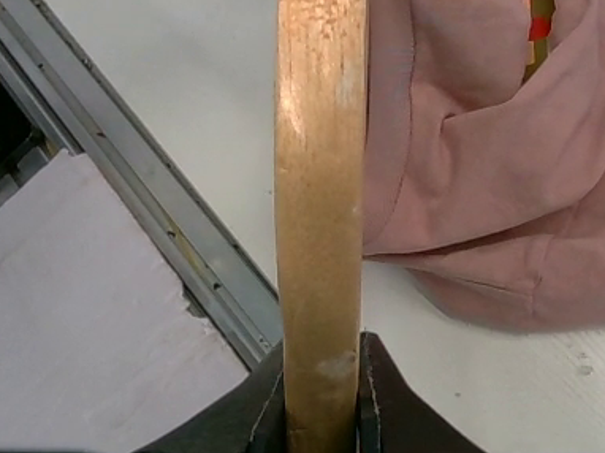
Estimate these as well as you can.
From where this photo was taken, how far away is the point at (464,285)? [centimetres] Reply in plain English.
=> From the lens, the point at (464,285) is about 32.6 centimetres away.
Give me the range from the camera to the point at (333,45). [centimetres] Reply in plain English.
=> The distance from the camera to the point at (333,45) is 7.9 centimetres.
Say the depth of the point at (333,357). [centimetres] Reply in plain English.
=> In this image, the depth of the point at (333,357) is roughly 9.1 centimetres.
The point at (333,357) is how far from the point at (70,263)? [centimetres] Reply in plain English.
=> The actual distance between the point at (70,263) and the point at (333,357) is close to 37.9 centimetres.
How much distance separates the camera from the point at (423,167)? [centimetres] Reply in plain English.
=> In camera coordinates, the point at (423,167) has a depth of 32.3 centimetres.
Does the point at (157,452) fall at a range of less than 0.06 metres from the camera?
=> nope
